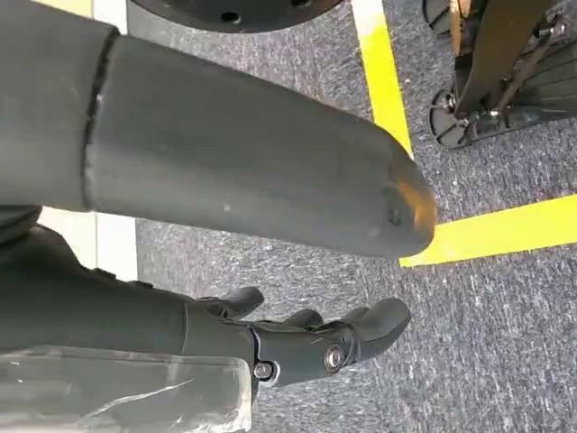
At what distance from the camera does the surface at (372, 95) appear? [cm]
71.6
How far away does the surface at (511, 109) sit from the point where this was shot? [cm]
52.3
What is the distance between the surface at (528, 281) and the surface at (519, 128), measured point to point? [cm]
21.3
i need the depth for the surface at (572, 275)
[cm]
48.2
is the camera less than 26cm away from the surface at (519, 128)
Nope
